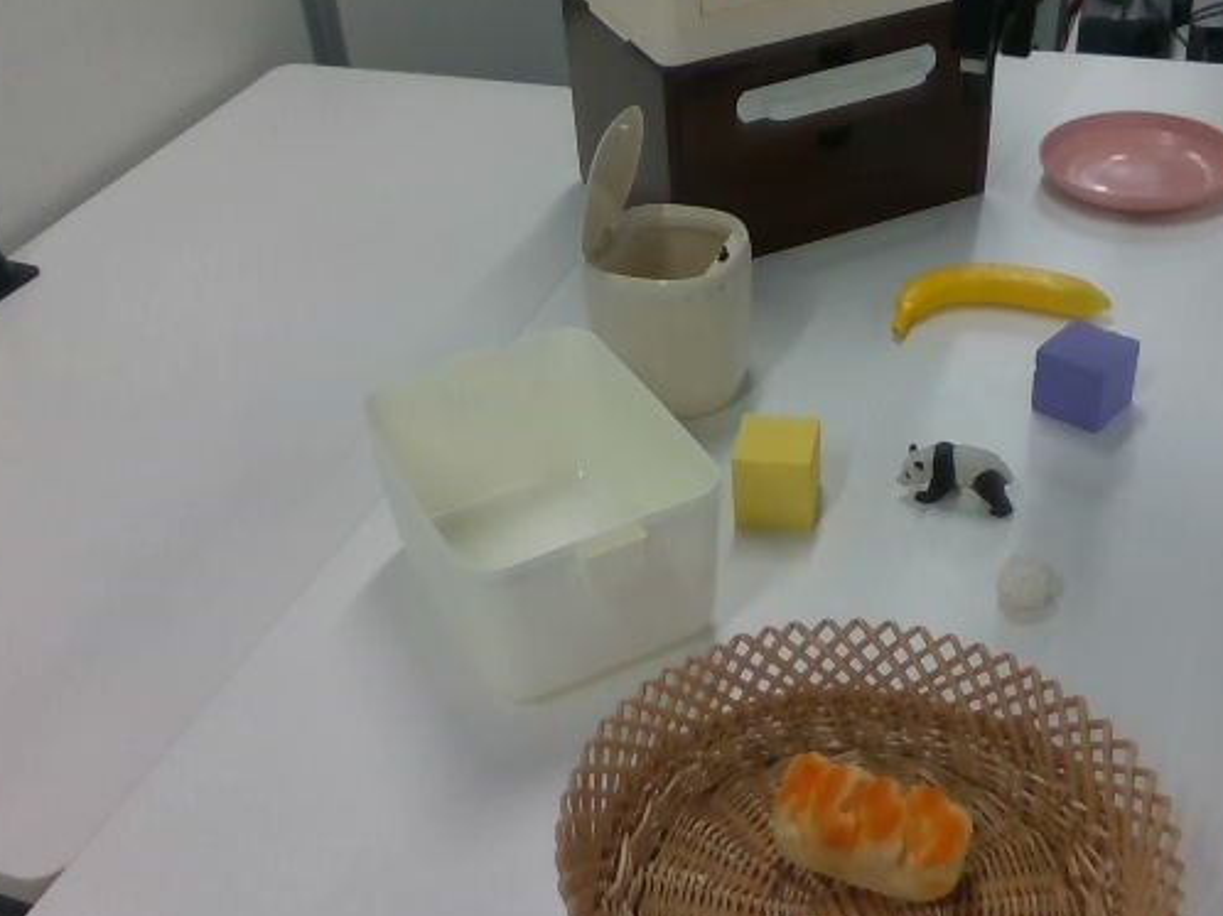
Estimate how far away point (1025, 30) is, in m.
1.075
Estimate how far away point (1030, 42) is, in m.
1.078
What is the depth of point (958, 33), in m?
0.977
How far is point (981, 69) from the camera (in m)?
1.000
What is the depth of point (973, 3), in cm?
96.2
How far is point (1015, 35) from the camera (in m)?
1.080
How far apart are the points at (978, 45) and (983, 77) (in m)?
0.033
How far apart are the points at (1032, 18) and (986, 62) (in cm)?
9.7
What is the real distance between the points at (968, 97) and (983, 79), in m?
0.017
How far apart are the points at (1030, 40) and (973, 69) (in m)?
0.099
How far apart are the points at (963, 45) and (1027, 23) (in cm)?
12.0
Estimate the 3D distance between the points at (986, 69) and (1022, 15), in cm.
9.6
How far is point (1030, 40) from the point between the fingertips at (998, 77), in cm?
4.6
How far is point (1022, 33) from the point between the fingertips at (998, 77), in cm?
4.6
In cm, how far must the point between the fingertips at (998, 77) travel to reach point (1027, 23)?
5.0
